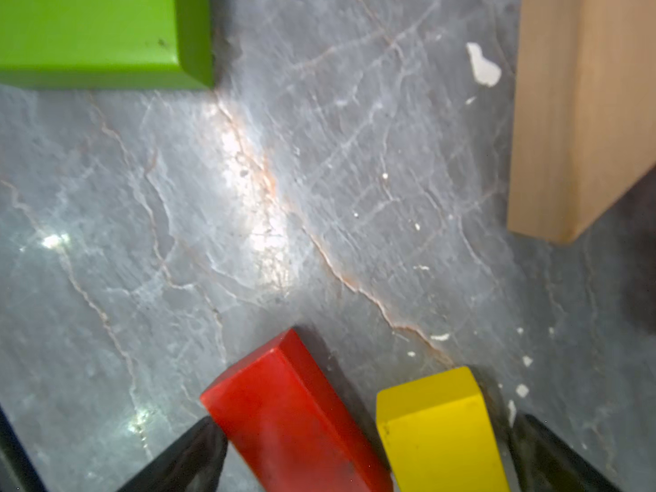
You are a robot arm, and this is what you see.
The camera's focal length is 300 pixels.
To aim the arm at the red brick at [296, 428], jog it 21 millimeters left and 11 millimeters up.
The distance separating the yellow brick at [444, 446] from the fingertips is 24 millimeters.
